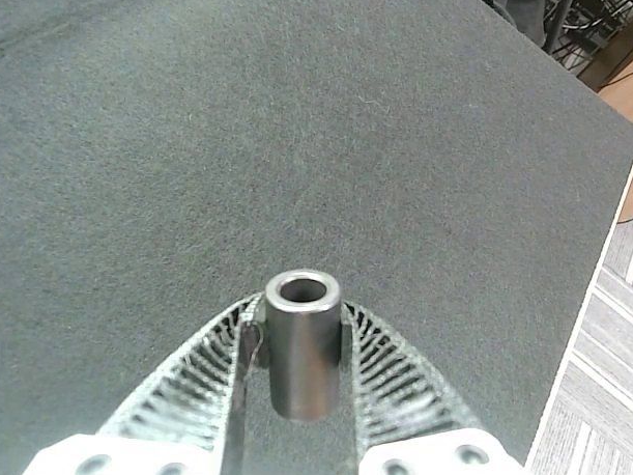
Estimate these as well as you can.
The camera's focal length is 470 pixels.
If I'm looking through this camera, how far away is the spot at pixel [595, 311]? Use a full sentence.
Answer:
The camera depth at the spot at pixel [595, 311] is 1.138 metres.
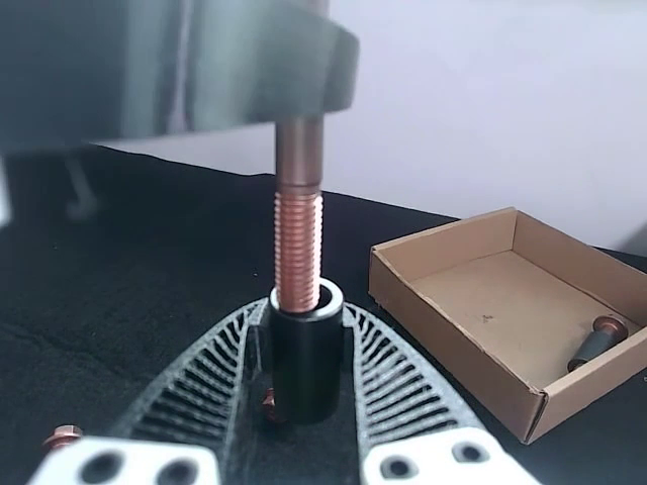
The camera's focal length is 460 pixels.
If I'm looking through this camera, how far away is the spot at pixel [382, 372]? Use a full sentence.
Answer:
The camera depth at the spot at pixel [382, 372] is 0.100 metres.
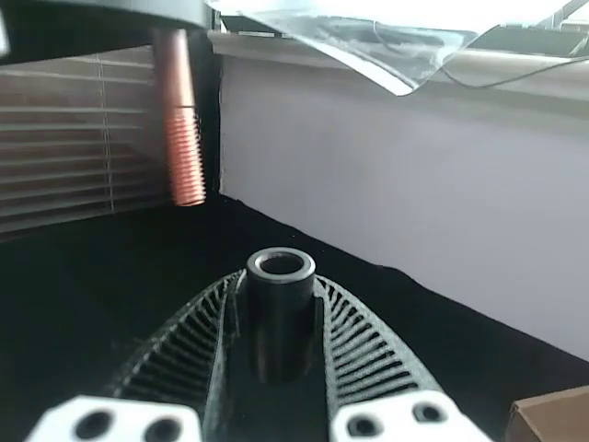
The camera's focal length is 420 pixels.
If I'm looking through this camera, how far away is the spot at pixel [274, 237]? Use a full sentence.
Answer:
The camera depth at the spot at pixel [274, 237] is 0.656 metres.
